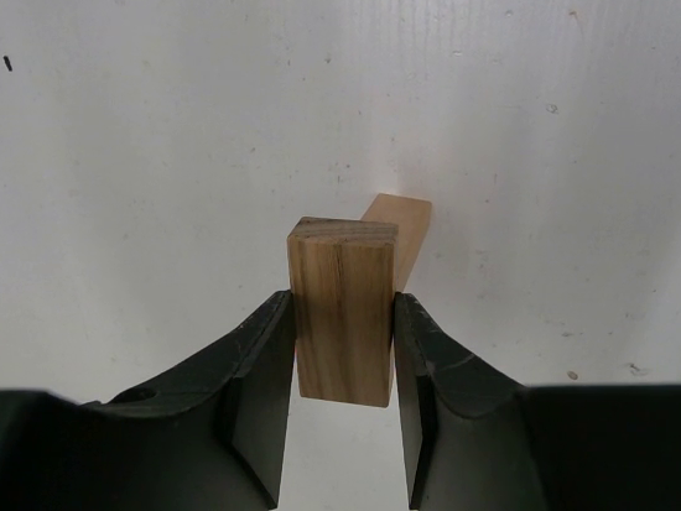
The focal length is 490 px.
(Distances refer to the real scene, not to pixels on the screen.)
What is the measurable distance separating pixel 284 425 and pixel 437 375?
5.9cm

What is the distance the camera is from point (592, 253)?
7.74 inches

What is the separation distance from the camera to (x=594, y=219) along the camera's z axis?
190 millimetres

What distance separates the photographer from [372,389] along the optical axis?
15.0 cm

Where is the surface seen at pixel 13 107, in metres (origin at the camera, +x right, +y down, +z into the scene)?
(-0.174, -0.079, 0.263)

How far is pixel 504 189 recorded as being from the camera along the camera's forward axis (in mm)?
196

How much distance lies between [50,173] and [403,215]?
0.207 metres

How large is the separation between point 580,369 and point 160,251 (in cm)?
22.9

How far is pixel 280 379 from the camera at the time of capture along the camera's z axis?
120 mm

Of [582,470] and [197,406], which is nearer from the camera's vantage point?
[582,470]

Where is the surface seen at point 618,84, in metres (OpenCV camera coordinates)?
(0.098, -0.060, 0.165)

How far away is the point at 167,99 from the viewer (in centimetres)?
22.9

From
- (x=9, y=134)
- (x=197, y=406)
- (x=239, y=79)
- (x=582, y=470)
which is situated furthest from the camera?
(x=9, y=134)

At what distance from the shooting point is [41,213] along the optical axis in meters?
0.295

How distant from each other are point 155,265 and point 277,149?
0.375 feet

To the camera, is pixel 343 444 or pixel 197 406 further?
pixel 343 444

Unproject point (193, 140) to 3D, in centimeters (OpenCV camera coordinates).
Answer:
(-7.0, -5.5, 23.5)

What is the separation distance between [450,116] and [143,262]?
195 mm

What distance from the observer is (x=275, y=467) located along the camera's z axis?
115 mm

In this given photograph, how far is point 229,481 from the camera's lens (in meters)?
0.078

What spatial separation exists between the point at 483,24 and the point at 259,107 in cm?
10.0

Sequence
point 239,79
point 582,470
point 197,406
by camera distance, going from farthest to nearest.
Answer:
point 239,79
point 197,406
point 582,470

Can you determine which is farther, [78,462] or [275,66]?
[275,66]
